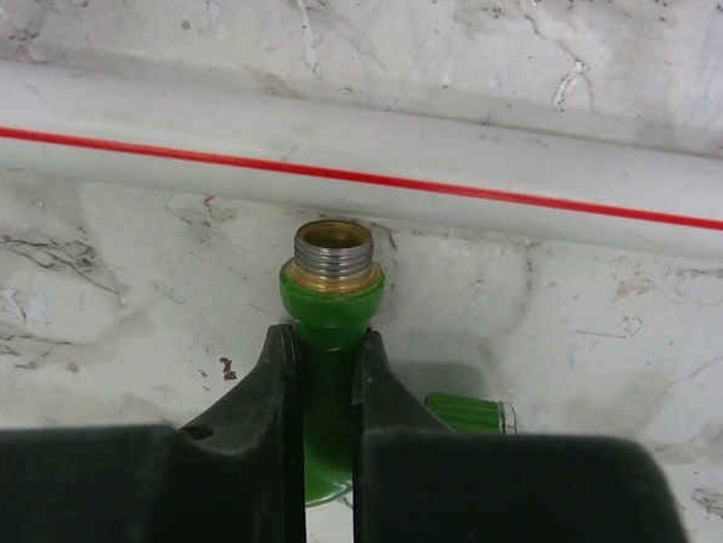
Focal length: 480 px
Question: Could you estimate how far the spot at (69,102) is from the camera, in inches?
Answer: Somewhere near 4.0 inches.

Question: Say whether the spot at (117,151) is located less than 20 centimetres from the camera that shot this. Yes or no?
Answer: Yes

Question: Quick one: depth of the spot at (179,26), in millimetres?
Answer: Depth: 116 millimetres.

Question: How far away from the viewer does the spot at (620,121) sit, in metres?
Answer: Roughly 0.126 metres from the viewpoint.

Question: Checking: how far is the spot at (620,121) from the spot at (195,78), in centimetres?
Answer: Straight line: 11.0 centimetres.

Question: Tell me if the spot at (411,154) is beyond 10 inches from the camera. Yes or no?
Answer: No

